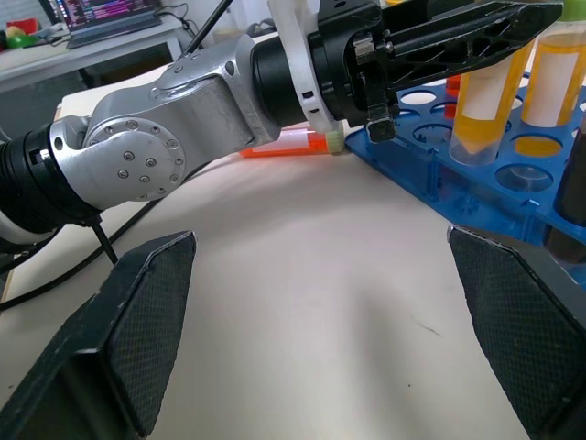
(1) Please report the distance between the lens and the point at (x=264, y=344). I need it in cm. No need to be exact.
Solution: about 19 centimeters
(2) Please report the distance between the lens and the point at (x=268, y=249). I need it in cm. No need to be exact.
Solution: about 25 centimeters
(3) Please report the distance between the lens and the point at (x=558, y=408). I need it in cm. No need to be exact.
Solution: about 6 centimeters
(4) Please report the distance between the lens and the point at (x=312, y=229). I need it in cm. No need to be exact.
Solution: about 25 centimeters
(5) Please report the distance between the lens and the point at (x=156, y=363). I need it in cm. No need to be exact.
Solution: about 7 centimeters
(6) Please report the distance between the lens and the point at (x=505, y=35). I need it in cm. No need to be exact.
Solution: about 15 centimeters
